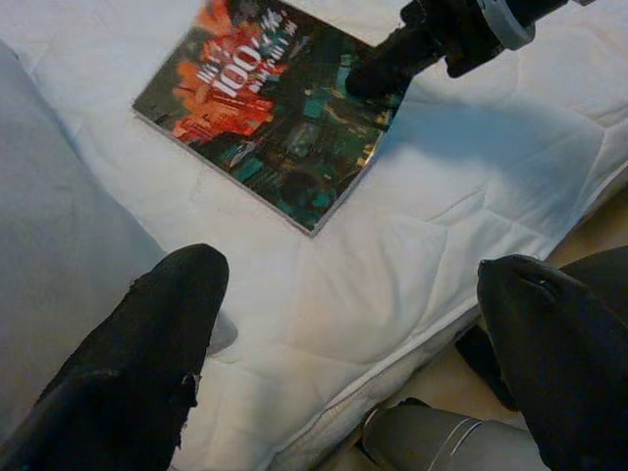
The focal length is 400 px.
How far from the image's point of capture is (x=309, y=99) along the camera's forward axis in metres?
0.341

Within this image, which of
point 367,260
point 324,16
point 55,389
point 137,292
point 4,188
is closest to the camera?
point 55,389

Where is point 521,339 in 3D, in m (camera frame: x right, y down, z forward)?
(0.041, 0.021, 0.082)

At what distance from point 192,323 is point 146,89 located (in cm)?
36.3

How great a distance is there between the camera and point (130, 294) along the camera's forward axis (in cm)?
7.8

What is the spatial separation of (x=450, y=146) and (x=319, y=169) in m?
0.120

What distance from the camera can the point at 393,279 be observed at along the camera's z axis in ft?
1.086

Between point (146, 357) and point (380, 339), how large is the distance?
283 mm

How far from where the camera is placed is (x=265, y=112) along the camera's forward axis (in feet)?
1.137

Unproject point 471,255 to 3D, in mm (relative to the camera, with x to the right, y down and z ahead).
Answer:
(130, 15, 347)

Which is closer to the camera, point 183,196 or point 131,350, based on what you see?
point 131,350

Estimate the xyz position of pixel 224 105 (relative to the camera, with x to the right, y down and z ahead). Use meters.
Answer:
(-0.085, -0.117, 0.354)

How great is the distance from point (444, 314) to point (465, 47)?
0.688 ft

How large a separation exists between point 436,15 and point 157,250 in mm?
231

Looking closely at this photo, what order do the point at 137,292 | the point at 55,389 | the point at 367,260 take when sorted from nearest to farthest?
the point at 55,389 → the point at 137,292 → the point at 367,260

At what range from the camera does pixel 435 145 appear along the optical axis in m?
0.352

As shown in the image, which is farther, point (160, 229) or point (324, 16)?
point (324, 16)

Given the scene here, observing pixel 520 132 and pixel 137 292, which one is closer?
pixel 137 292

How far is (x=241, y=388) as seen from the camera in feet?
0.976

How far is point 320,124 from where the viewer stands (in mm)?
335

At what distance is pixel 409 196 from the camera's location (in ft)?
1.110

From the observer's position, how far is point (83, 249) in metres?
0.216

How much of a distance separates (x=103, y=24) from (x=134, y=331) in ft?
1.648
